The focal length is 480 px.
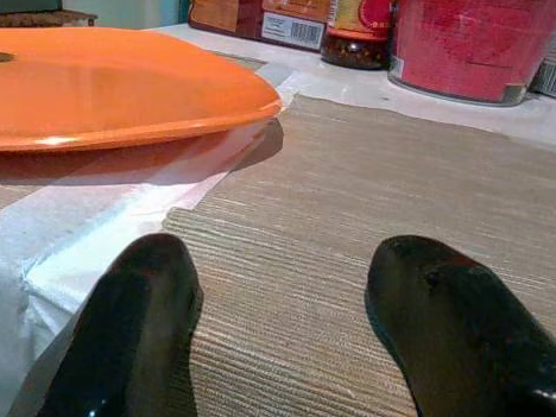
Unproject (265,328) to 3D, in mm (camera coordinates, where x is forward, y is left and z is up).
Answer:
(100, 3, -25)

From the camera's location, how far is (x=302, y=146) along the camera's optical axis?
0.689 ft

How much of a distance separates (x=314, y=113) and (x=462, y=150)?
7.9 cm

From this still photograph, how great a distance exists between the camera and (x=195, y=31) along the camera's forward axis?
1.702 ft

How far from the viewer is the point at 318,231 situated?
0.14 m

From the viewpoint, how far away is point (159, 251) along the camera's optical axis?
9.4 cm

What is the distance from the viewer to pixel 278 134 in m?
0.22

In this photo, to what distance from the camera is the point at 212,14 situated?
52.0 centimetres

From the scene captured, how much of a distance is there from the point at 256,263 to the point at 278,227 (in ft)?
0.07

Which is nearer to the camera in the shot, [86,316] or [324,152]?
[86,316]

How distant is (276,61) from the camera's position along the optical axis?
0.42 metres

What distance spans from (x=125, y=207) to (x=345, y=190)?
0.252 feet

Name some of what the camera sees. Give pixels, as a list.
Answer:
- plate [55,81]

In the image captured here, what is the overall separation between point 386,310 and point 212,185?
3.08 inches

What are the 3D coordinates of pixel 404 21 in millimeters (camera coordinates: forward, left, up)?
(377, -96, 143)

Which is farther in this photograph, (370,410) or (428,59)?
(428,59)

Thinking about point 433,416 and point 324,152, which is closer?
point 433,416

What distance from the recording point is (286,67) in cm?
39.6
